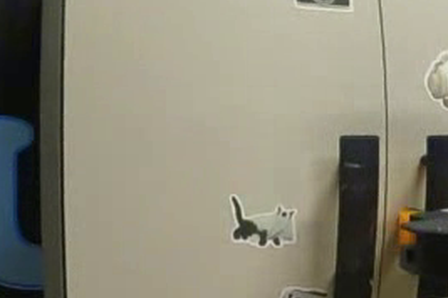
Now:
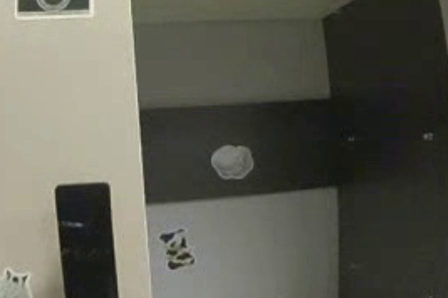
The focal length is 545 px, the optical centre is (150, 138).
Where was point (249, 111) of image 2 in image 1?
hidden
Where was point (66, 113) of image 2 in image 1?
[335, 88]
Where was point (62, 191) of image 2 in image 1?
[345, 140]
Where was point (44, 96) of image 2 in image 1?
[318, 70]
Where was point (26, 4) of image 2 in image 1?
out of view
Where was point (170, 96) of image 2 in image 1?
hidden
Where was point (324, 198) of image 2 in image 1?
out of view
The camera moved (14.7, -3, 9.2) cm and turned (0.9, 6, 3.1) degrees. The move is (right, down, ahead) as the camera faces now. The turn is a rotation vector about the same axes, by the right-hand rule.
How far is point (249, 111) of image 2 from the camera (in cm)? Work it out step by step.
In image 1: hidden, so can't triangulate
Depth ≈ 65.1 cm
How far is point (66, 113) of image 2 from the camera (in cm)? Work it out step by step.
In image 1: (335, 88)
Lens distortion: too large to triangulate
Depth ≈ 32.4 cm
